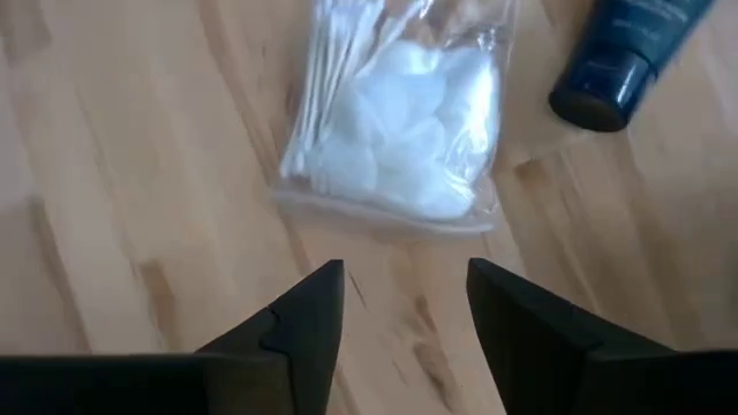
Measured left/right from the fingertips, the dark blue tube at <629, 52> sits 7.5 cm right.
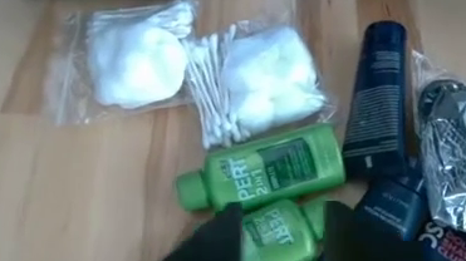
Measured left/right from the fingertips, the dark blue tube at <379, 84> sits 6.9 cm right.
